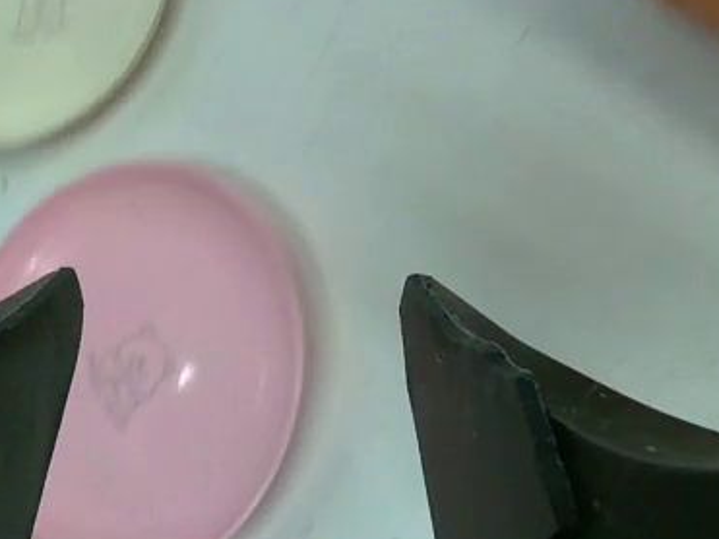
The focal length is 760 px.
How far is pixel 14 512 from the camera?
0.112 m

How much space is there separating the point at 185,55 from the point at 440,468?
1.099 ft

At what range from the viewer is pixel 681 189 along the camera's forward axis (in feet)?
1.017

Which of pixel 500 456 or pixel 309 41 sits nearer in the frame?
pixel 500 456

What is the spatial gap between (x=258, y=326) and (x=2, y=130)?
21.9 centimetres

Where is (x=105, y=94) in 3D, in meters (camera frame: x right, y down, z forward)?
(-0.144, -0.100, 0.414)

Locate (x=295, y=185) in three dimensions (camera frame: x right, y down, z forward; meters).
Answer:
(-0.031, -0.041, 0.365)

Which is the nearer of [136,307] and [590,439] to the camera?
[590,439]

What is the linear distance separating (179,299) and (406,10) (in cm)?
18.0

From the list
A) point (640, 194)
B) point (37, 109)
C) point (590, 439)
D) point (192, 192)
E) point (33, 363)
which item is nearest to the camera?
point (590, 439)

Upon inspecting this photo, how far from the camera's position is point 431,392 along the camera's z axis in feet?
0.430

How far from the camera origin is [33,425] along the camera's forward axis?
12.0 centimetres

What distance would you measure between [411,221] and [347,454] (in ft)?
0.341

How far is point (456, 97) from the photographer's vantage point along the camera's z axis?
0.348 m

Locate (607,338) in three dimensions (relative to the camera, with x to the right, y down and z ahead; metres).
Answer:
(0.094, 0.026, 0.307)

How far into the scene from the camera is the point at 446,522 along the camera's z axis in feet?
0.401

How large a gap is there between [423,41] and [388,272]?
0.370ft

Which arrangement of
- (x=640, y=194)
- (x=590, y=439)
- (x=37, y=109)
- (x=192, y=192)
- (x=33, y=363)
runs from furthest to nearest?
1. (x=37, y=109)
2. (x=192, y=192)
3. (x=640, y=194)
4. (x=33, y=363)
5. (x=590, y=439)

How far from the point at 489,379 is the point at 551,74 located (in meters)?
0.265

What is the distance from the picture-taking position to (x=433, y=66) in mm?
356

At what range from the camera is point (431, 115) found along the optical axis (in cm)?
35.1

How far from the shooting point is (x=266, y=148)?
0.375 meters

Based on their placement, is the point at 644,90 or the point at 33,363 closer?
the point at 33,363
